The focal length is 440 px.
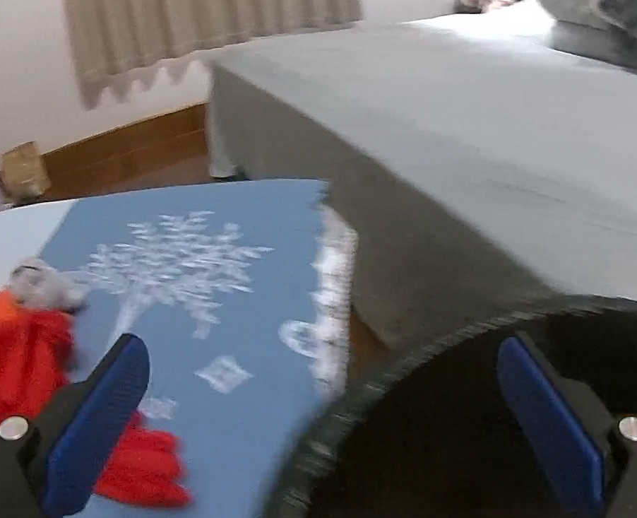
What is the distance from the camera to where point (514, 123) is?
657 millimetres

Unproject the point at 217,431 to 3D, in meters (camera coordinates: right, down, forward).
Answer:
(-0.060, 0.104, 0.241)

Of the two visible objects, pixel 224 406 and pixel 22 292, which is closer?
pixel 224 406

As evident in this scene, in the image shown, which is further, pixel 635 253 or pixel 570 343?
pixel 635 253

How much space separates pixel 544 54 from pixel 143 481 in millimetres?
1440

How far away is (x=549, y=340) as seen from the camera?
0.253 m

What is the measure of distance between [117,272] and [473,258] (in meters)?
0.404

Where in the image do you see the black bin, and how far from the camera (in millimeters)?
(465, 464), 263 millimeters

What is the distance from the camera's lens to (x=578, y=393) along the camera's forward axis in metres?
0.078

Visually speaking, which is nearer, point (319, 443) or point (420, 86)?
point (319, 443)

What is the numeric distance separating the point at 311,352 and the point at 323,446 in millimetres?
99

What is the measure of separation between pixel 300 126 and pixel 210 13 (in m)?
1.339

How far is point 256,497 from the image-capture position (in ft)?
0.671

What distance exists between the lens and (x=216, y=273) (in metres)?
0.364

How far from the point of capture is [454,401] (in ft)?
0.829

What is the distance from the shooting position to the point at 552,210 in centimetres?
45.6

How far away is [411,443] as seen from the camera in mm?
246

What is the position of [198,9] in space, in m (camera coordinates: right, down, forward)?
(-0.591, -1.189, 1.781)
